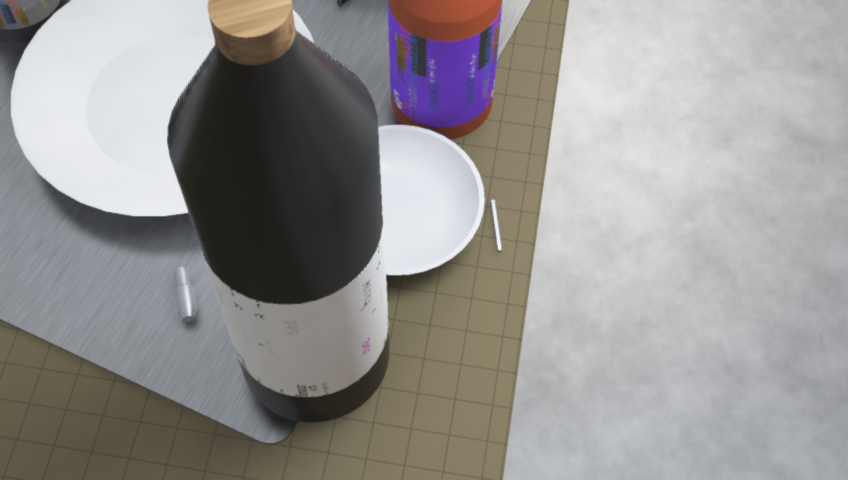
(1) how far apart the bottle @ x=287, y=209 and the spot at x=420, y=467
Solution: 246 mm
(2) how far is it the spot at x=335, y=326 to the spot at x=140, y=203
Solution: 209 mm
(3) Find the difference in distance from the camera, the spot at x=140, y=203 versus the bottle @ x=287, y=209.
Solution: 252 mm
